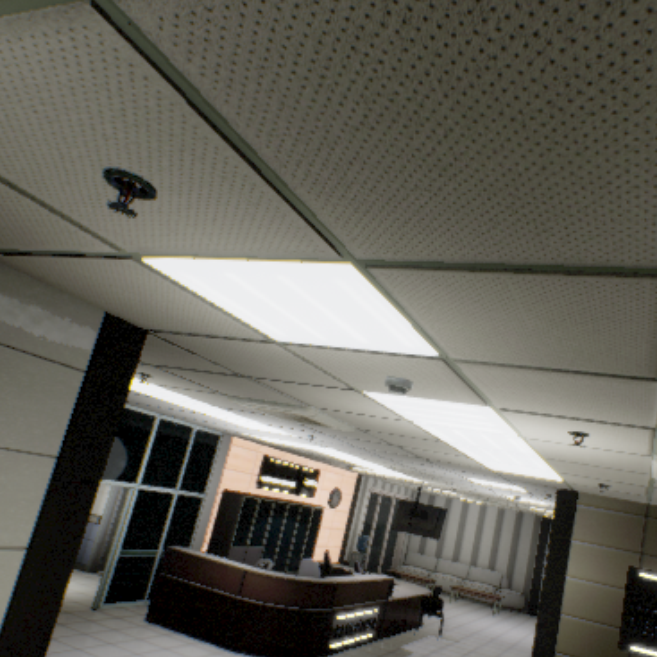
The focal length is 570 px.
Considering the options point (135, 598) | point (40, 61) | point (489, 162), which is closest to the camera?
point (489, 162)

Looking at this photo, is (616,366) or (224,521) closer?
(616,366)

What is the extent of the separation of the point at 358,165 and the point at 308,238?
0.49 m

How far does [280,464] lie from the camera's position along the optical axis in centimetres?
1343

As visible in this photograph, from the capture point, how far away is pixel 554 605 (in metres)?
7.06

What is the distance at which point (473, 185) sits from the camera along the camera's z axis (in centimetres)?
131

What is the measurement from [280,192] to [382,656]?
9.97m

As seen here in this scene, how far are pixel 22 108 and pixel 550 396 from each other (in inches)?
97.1

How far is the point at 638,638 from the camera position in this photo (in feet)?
21.0

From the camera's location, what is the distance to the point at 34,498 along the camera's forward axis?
3.25 meters

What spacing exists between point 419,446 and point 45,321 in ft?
14.1

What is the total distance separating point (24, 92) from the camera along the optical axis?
1515 mm

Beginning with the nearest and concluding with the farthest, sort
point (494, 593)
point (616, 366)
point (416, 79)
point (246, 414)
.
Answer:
1. point (416, 79)
2. point (616, 366)
3. point (246, 414)
4. point (494, 593)

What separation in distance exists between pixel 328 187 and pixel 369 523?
58.6 feet

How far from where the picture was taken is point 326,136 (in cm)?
131

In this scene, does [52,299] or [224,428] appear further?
[224,428]

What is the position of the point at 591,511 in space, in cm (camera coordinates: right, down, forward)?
(367, 255, 729)

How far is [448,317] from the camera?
217 centimetres

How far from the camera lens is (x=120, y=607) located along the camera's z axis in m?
9.94

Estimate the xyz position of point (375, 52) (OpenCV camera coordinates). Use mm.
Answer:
(90, -465, 1041)

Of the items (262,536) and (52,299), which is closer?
(52,299)

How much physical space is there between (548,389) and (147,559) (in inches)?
377

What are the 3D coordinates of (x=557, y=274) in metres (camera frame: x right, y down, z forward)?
(0.67, -0.15, 1.59)
